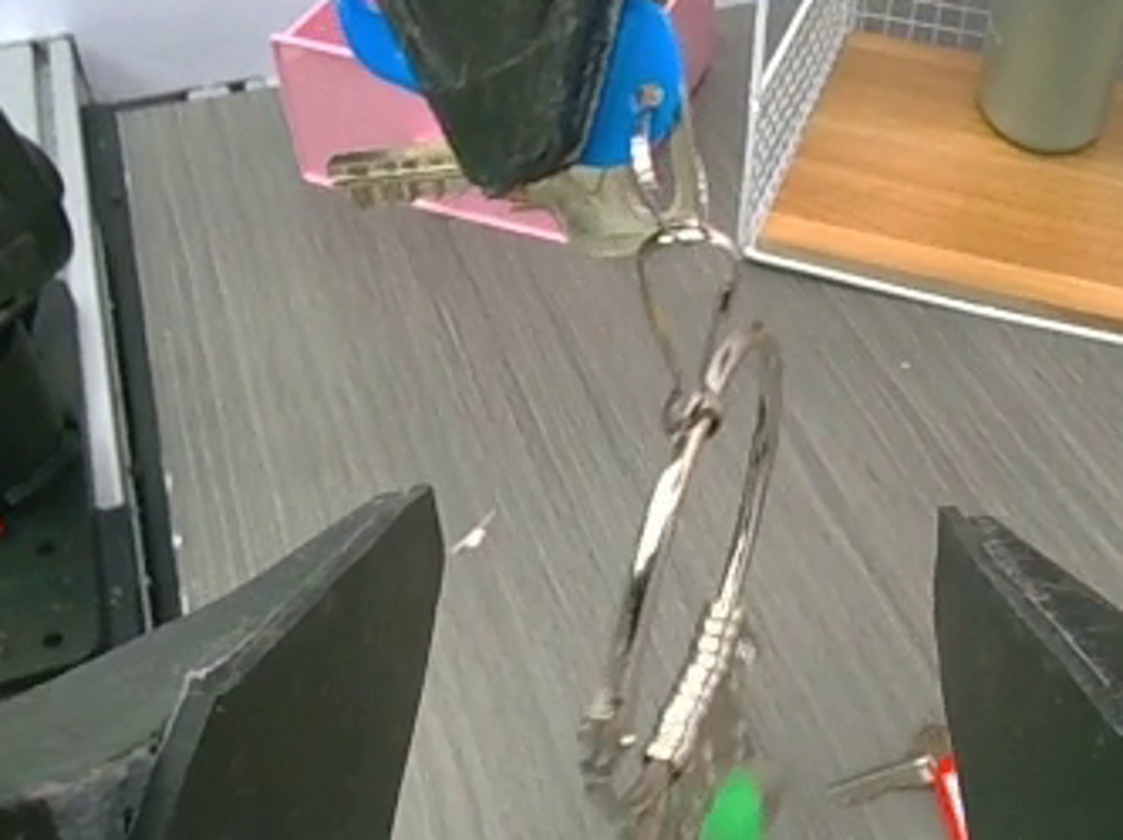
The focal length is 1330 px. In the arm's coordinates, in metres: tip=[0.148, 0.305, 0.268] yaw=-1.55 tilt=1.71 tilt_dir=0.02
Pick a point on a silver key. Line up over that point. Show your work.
Silver key: pixel (895, 777)
Going straight down, the gripper lands: below the picture
Offset right in the picture ≈ 0.068 m
Offset up in the picture ≈ 0.119 m
Picture right, in the arm's axes = (cos(yaw), sin(yaw)) = (cos(-1.55), sin(-1.55)) = (0.021, -1.000)
Picture up, in the arm's axes = (-sin(yaw), cos(yaw)) = (1.000, 0.021)
Move = offset right × picture right + offset up × picture up = 0.068 × (0.021, -1.000) + 0.119 × (1.000, 0.021) = (0.120, -0.066) m
Target = tip + move = (0.148, 0.305) + (0.120, -0.066) = (0.268, 0.239) m
Length of the move = √(0.120² + (-0.066)²) = 0.137 m
Lined up before the move (within 0.02 m)? 0.137 ≥ 0.02, so no
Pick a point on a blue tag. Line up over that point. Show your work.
Blue tag: pixel (649, 52)
Going straight down, the gripper lands: below the picture
Offset right in the picture ≈ -0.004 m
Offset up in the picture ≈ 0.041 m
Picture right, in the arm's axes = (cos(yaw), sin(yaw)) = (cos(-1.55), sin(-1.55)) = (0.021, -1.000)
Picture up, in the arm's axes = (-sin(yaw), cos(yaw)) = (1.000, 0.021)
Move = offset right × picture right + offset up × picture up = -0.004 × (0.021, -1.000) + 0.041 × (1.000, 0.021) = (0.041, 0.005) m
Target = tip + move = (0.148, 0.305) + (0.041, 0.005) = (0.189, 0.310) m
Length of the move = √(0.041² + 0.005²) = 0.041 m
Lined up before the move (within 0.02 m)? 0.041 ≥ 0.02, so no
